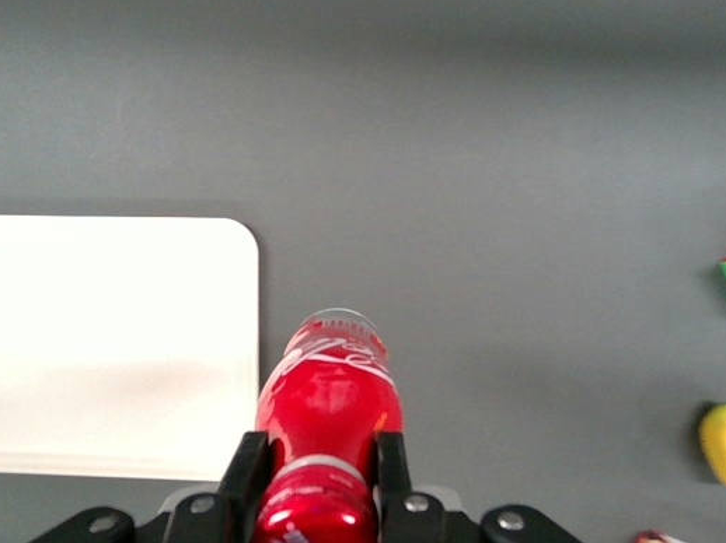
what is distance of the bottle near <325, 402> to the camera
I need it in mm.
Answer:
159
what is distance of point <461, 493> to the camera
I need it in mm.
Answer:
549
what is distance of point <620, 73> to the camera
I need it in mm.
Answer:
513
